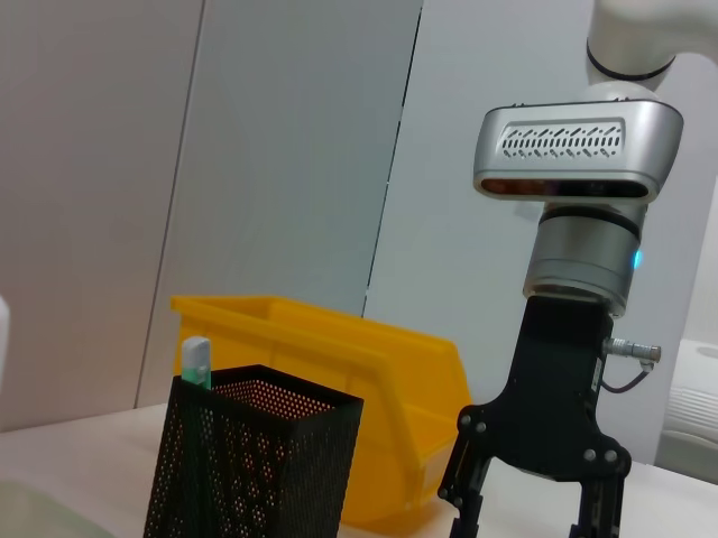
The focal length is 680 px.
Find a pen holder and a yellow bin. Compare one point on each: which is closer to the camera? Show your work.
Pen holder: at (258, 447), depth ≈ 30.9 cm
Yellow bin: at (407, 376), depth ≈ 57.2 cm
Compare the depths: 30.9 < 57.2
Answer: pen holder
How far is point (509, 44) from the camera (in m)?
0.899
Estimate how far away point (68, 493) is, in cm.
43.8
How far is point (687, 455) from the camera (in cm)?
254.8
